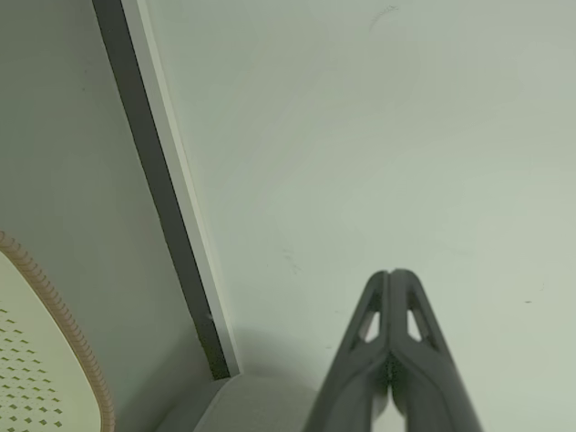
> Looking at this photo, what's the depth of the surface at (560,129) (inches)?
14.8 in.
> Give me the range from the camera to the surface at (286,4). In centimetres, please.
43.8 cm.
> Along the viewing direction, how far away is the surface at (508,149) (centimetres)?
40.1 cm.
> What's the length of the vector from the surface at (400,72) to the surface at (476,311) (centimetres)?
28.4 cm.
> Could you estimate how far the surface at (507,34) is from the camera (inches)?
14.4 in.
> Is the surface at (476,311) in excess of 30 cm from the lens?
Yep.
